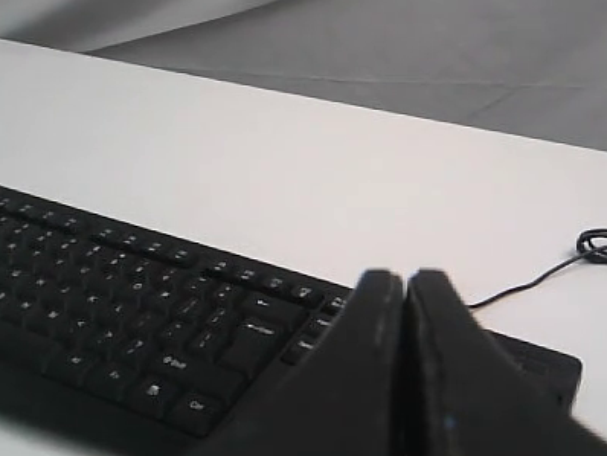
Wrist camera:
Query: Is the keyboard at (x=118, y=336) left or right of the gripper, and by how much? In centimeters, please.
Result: Roughly 14.2 centimeters left for the keyboard at (x=118, y=336).
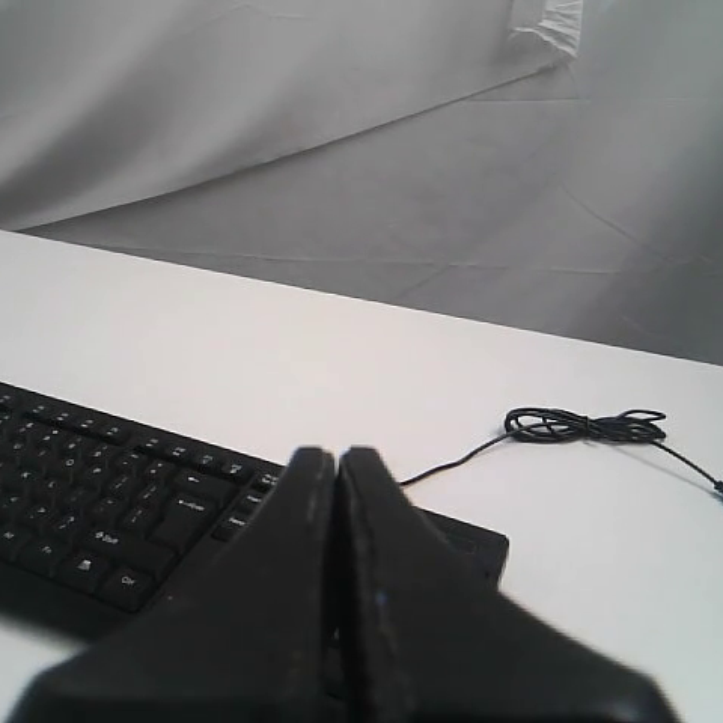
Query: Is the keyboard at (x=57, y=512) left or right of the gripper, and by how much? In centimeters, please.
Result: Roughly 14.0 centimeters left for the keyboard at (x=57, y=512).
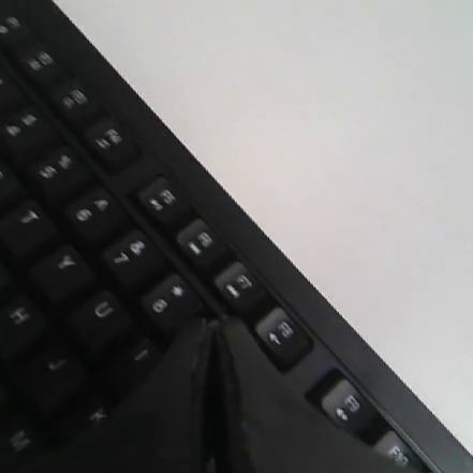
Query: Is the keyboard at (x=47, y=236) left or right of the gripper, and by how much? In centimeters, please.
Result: Roughly 4.9 centimeters left for the keyboard at (x=47, y=236).
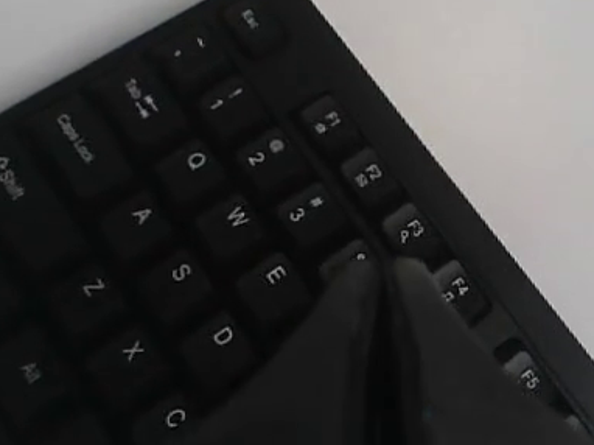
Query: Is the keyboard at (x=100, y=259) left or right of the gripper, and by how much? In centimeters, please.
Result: Roughly 6.9 centimeters left for the keyboard at (x=100, y=259).
